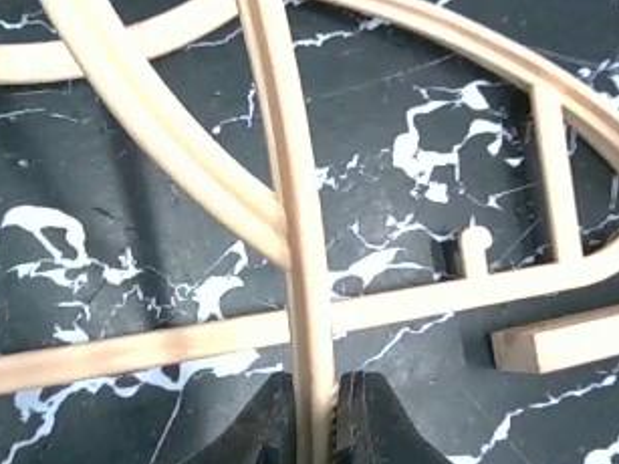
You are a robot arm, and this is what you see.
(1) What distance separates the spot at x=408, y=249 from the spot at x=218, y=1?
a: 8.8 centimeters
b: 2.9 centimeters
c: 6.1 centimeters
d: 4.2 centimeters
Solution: a
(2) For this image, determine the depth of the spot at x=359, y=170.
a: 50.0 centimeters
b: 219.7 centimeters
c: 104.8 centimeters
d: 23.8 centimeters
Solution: d
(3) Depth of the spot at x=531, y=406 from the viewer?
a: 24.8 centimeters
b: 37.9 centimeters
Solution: a
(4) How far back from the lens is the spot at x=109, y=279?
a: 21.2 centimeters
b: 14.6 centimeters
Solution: a
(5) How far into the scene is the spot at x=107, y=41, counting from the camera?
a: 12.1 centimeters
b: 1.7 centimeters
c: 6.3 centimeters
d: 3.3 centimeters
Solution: a
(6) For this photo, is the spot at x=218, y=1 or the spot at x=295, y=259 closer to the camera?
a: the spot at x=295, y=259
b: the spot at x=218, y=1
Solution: a
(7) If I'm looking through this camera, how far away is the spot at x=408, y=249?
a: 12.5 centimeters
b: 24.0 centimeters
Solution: b
